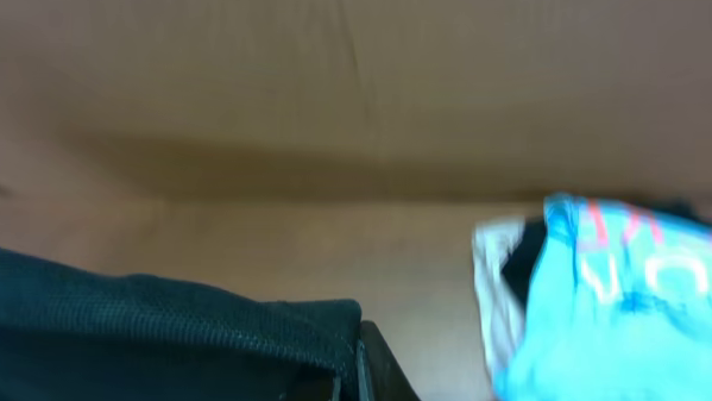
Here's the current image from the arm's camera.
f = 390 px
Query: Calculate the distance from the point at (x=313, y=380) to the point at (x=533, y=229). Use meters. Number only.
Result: 0.342
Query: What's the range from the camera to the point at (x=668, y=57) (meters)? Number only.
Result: 0.335
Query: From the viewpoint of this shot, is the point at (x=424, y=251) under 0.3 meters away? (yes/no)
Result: No.
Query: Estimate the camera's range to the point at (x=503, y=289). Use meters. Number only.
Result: 0.394
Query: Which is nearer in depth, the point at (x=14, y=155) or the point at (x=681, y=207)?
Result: point at (x=681, y=207)
